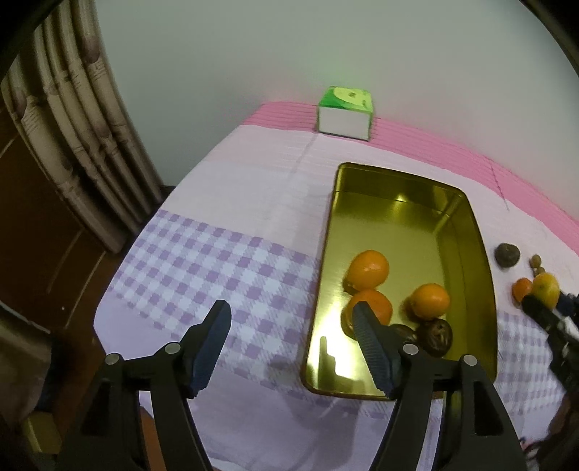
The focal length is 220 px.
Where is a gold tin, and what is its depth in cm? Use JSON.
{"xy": [421, 221], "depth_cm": 24.9}
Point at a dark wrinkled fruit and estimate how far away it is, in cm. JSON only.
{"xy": [435, 334], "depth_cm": 15.6}
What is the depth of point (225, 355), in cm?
17.9
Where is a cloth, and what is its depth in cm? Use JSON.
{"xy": [238, 234], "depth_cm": 25.0}
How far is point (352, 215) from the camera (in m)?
0.26
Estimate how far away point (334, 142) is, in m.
0.35
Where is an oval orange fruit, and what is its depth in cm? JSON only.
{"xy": [368, 270], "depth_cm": 18.5}
